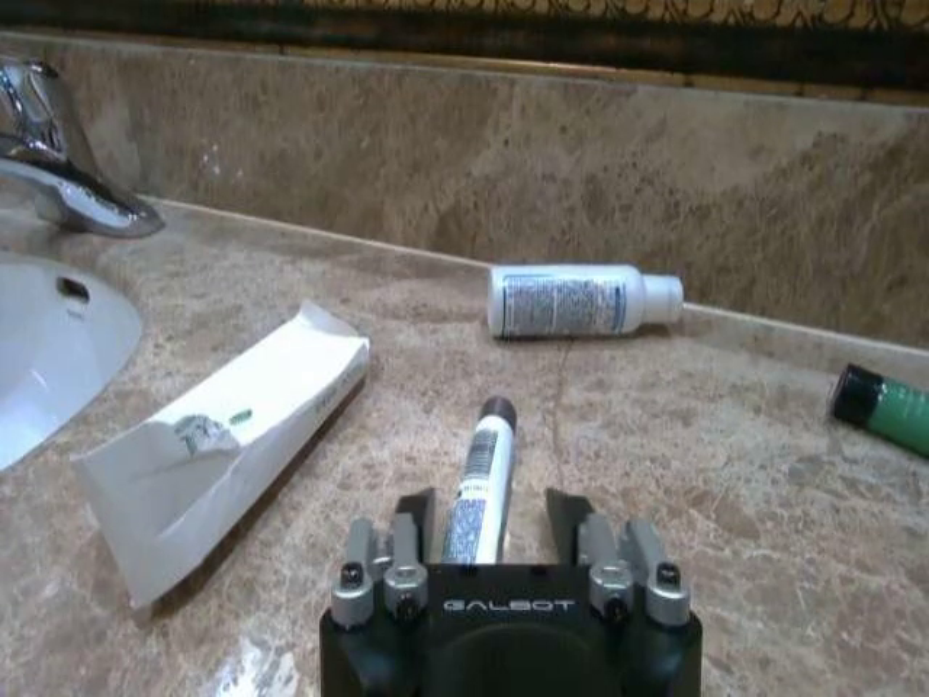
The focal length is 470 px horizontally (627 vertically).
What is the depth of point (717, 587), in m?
0.204
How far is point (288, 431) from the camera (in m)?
0.234
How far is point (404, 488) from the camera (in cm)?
24.0
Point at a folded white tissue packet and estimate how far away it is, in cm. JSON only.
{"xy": [218, 452], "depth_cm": 20.0}
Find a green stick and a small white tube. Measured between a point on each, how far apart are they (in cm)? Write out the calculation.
Green stick: pixel (878, 400), depth ≈ 26.8 cm
Small white tube: pixel (489, 443), depth ≈ 23.3 cm
Gap across the image ≈ 22.5 cm
Depth gap = 26.8 - 23.3 = 3.5 cm
Total distance = √(gap across the image² + depth gap²) = √(22.5² + 3.5²) = 22.8 cm
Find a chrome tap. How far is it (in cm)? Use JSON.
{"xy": [58, 189], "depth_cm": 44.2}
